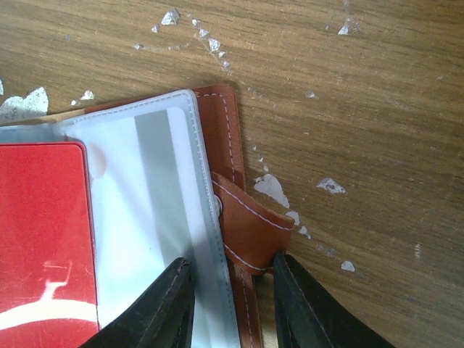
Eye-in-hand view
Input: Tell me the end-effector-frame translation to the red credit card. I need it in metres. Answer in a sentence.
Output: For the tool tip to get to the red credit card, move it 0.069 meters to the left, 0.008 meters down and 0.005 meters forward.
